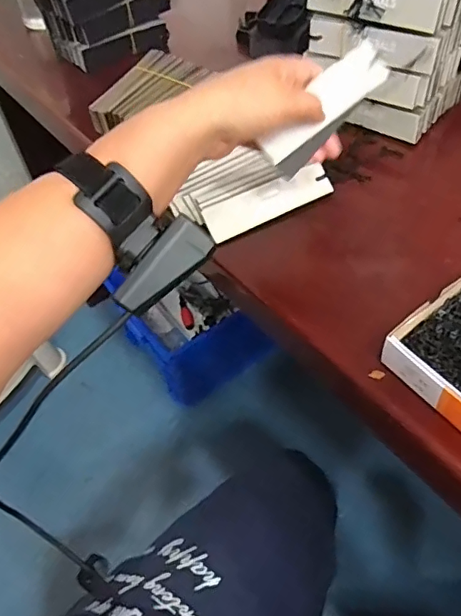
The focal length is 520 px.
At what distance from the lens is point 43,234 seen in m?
0.280

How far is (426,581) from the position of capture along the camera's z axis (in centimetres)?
88.9

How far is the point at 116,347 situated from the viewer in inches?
51.94

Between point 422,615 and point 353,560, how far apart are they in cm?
13.3

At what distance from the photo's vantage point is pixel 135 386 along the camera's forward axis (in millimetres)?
1300

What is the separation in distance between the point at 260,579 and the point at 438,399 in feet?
0.868

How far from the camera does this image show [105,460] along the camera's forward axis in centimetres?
118.3

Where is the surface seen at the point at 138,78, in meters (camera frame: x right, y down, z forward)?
(-0.106, -0.265, 0.584)

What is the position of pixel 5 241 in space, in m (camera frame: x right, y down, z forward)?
(-0.117, -0.035, 0.271)

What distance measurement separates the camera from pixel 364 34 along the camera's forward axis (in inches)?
18.44

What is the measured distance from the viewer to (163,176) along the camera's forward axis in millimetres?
318

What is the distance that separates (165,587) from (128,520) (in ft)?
1.956

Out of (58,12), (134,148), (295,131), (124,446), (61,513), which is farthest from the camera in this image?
(124,446)

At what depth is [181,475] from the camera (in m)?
1.090

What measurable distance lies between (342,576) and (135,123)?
896 mm

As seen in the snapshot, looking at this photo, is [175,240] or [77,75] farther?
[77,75]

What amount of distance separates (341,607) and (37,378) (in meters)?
0.793

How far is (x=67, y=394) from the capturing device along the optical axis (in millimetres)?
1217

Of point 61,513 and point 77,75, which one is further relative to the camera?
point 61,513

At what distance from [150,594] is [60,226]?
14.16 inches

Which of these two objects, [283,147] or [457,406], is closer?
[457,406]

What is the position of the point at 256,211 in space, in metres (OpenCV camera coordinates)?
(0.024, -0.089, 0.468)

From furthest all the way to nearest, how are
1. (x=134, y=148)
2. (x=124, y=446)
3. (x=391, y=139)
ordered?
(x=124, y=446) → (x=391, y=139) → (x=134, y=148)
